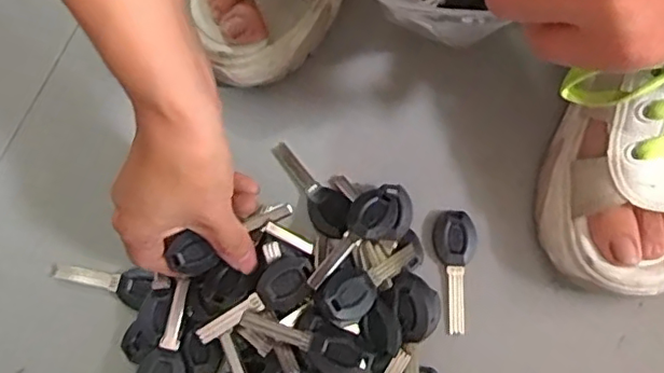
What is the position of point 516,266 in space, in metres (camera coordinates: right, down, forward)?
(0.113, 0.049, 0.375)

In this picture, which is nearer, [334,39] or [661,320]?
[661,320]

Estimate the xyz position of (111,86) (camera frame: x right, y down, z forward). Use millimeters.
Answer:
(-149, -67, 412)

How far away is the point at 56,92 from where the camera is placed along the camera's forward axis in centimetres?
41.3

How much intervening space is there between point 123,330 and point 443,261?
19.7cm

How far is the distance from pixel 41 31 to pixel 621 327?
0.424m

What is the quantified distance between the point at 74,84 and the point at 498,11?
1.021ft

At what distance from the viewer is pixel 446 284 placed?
0.371m

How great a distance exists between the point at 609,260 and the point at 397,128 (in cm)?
15.0

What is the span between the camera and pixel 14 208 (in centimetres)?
38.9

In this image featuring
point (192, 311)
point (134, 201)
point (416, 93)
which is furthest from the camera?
point (416, 93)

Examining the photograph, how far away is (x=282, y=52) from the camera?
392 mm

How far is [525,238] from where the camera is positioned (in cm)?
38.0

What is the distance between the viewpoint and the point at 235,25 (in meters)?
0.373

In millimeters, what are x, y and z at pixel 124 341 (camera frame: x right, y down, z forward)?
(-122, 91, 359)

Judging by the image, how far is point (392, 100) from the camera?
40.8 cm

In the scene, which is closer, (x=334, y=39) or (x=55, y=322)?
(x=55, y=322)

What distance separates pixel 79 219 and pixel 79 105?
8.0cm

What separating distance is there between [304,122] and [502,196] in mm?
137

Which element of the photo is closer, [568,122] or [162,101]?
[162,101]

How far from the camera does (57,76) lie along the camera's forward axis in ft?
1.363

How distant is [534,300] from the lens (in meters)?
0.371

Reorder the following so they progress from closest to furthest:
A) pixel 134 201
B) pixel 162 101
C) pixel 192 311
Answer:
pixel 162 101, pixel 134 201, pixel 192 311
